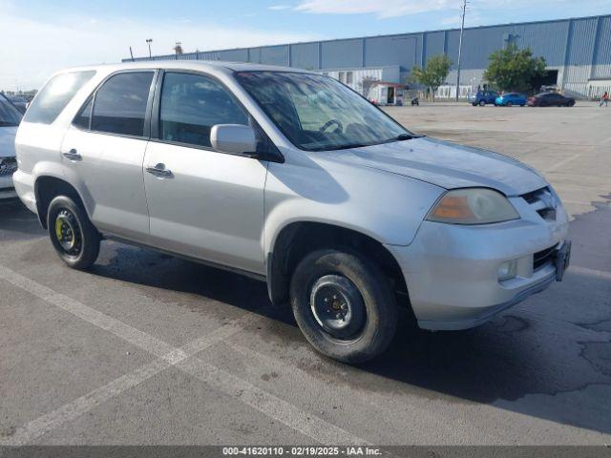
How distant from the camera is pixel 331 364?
3.36 m

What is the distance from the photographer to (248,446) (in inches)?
102

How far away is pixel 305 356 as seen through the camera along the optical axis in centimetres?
346

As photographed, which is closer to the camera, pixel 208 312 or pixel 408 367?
pixel 408 367

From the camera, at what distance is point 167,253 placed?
421 cm

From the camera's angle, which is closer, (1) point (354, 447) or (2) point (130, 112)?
(1) point (354, 447)

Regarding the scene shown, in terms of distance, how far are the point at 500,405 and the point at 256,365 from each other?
4.84 ft

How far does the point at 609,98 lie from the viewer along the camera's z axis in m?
59.5

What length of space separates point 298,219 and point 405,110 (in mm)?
45181

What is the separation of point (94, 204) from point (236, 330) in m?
1.76

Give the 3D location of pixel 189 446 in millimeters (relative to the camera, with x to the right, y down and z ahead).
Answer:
(-576, 1078, 2578)

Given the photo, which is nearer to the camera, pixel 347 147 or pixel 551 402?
pixel 551 402

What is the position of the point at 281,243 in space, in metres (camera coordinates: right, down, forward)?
(-0.16, 0.10, 3.39)

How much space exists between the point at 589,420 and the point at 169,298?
10.4ft

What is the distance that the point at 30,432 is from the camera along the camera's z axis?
2.68 m

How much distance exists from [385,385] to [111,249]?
3836 millimetres

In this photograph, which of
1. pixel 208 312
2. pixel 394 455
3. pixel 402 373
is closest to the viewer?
pixel 394 455

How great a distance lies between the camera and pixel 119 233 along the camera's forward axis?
445 cm

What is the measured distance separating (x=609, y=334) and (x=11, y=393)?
3962 millimetres

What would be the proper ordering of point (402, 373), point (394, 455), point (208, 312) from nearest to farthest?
1. point (394, 455)
2. point (402, 373)
3. point (208, 312)

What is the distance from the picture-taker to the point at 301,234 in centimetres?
342

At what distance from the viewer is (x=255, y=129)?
11.3 ft

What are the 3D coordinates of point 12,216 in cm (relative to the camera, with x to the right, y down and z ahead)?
(-424, -19, 752)
